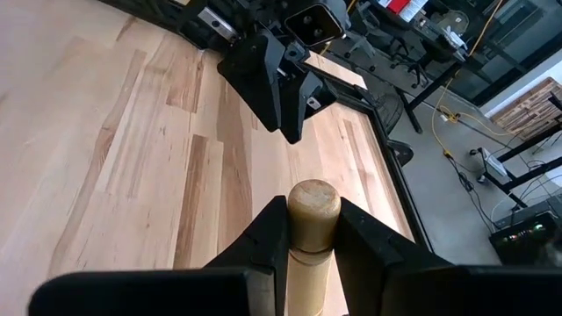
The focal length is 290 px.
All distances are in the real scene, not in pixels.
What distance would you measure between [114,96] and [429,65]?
474.1cm

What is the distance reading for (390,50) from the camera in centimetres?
420.4

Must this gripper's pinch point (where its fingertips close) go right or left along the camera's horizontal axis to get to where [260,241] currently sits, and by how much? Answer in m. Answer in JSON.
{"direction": "left", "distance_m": 0.017}

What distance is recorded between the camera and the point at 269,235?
2.84 inches

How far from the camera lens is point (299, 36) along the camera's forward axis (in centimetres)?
28.1

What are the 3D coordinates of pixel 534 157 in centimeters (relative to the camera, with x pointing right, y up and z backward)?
(345.5, 0.4, -393.0)

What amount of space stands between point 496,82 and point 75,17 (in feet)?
18.99

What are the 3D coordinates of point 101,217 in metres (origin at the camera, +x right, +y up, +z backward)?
(-0.181, -0.058, -0.275)

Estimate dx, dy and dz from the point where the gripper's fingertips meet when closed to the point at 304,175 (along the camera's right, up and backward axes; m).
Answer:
(0.018, -0.010, -0.355)

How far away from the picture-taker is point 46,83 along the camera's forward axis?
325 millimetres

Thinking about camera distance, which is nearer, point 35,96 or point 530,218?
point 35,96

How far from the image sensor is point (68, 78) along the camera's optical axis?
0.34 metres

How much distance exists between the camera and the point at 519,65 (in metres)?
4.44

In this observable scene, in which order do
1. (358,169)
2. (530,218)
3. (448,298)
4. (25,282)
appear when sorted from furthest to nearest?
(530,218), (358,169), (25,282), (448,298)

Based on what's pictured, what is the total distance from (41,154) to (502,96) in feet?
19.55

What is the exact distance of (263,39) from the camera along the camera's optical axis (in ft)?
0.77

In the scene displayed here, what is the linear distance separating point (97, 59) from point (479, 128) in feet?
17.37

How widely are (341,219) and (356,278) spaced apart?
0.70 inches

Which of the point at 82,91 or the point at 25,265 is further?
the point at 82,91

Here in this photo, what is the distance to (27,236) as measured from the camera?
9.37 inches

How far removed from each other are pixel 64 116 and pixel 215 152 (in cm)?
17.5

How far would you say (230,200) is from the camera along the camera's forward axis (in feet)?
1.19

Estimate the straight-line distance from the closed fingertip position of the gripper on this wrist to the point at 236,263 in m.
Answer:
0.06

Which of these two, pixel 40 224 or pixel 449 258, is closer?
pixel 40 224

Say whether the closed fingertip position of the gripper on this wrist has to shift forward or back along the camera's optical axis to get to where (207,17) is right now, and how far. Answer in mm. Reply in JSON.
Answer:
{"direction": "forward", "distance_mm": 115}

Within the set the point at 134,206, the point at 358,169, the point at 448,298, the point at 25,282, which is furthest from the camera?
the point at 358,169

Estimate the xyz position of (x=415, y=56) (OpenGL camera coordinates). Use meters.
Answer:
(1.963, 1.540, -4.302)
